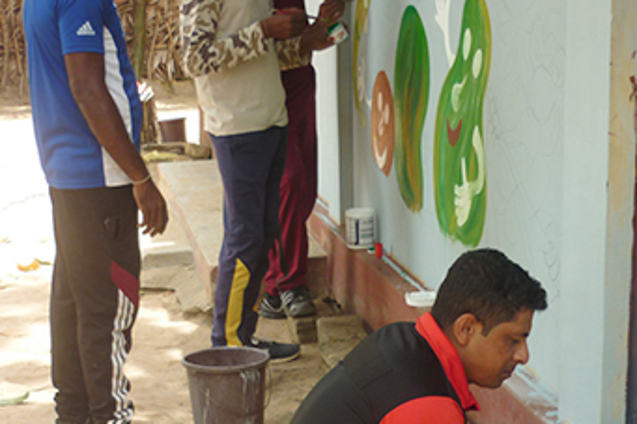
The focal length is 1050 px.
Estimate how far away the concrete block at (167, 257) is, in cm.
684.8
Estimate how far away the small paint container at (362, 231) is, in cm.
549.2
